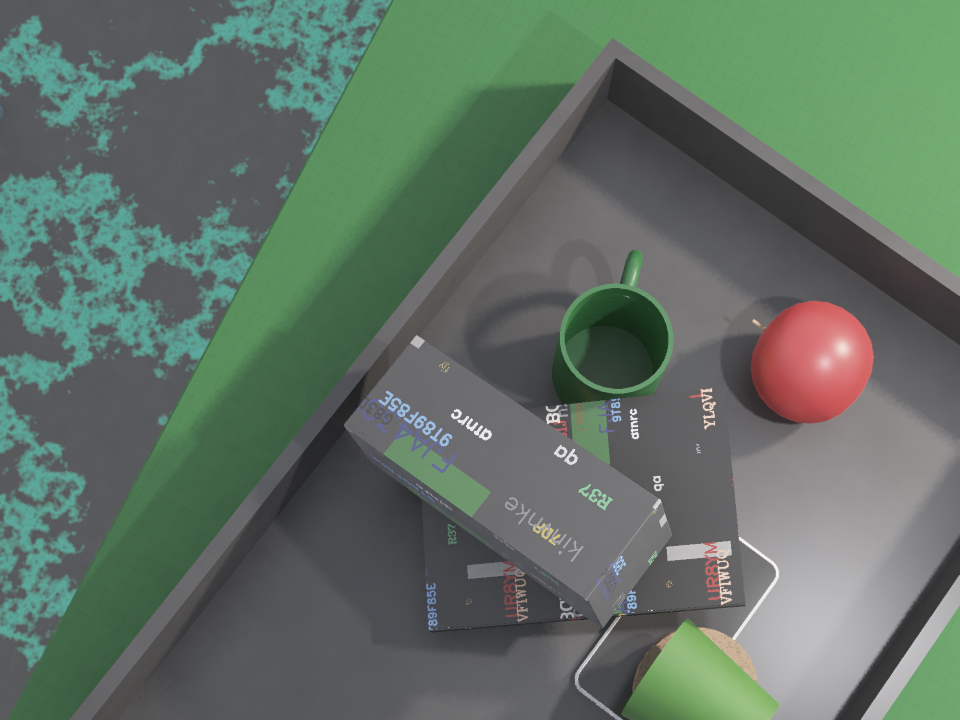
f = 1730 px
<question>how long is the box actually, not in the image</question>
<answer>~0.200 m</answer>
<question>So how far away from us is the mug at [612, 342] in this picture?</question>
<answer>~1.198 m</answer>
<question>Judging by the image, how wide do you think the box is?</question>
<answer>~0.083 m</answer>
